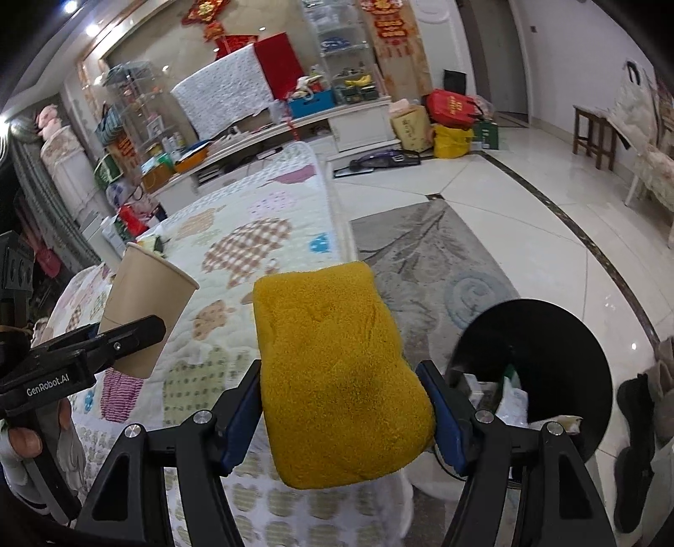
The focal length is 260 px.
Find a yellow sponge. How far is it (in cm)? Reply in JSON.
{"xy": [337, 375], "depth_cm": 9.4}
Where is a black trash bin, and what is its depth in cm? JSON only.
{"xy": [544, 358], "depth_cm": 25.6}
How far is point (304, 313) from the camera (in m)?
0.114
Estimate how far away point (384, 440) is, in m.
0.081
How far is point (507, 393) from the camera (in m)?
0.263
